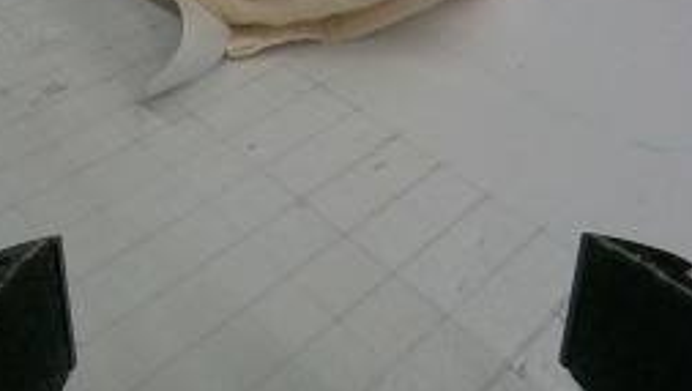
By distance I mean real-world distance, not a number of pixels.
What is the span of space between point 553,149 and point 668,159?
39 millimetres

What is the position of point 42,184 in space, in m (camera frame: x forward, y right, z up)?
(0.181, -0.098, 0.004)

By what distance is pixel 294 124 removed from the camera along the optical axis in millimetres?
219

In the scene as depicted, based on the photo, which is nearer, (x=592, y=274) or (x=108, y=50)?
(x=592, y=274)

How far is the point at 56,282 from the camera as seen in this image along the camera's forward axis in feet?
0.308

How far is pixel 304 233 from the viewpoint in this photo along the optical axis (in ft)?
0.602

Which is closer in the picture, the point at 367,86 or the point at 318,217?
the point at 318,217

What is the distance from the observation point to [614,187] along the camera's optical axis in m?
0.215

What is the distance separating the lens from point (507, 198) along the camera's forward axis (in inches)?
8.11

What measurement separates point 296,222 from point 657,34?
0.196m

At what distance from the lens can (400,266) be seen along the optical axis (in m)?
0.180

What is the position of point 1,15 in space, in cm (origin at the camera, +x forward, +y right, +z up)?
(24.8, -15.2, 8.0)

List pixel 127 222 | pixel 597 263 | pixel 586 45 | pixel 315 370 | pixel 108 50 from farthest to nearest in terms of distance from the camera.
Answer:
pixel 586 45 > pixel 108 50 > pixel 127 222 > pixel 315 370 > pixel 597 263

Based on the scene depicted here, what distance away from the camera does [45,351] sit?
0.086m

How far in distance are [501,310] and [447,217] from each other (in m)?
0.036

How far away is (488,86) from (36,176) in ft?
0.565

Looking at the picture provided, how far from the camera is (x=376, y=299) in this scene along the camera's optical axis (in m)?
0.170

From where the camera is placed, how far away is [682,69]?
0.269m

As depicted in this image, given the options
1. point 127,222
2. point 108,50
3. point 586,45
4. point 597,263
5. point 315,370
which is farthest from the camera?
point 586,45

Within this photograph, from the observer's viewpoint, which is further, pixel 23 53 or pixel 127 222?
pixel 23 53

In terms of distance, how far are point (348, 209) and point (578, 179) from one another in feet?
0.265

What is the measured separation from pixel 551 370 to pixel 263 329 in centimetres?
7.6

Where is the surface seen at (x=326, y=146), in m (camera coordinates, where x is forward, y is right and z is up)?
(0.214, -0.008, 0.017)
